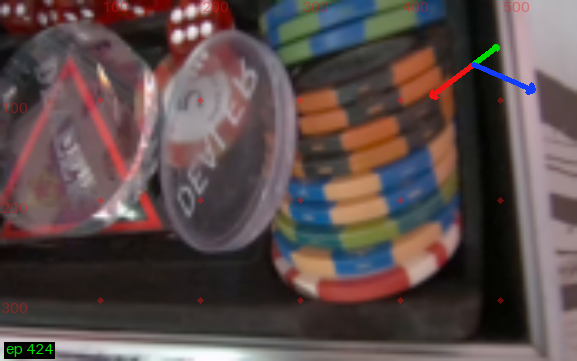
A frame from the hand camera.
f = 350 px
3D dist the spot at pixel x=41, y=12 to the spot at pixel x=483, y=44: 5 inches.
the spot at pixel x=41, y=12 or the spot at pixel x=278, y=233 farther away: The spot at pixel x=41, y=12.
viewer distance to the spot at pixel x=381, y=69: 3 inches.
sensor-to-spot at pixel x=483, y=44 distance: 3 inches.
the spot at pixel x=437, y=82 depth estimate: 3 inches.
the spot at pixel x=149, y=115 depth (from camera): 4 inches.
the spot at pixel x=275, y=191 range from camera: 3 inches.
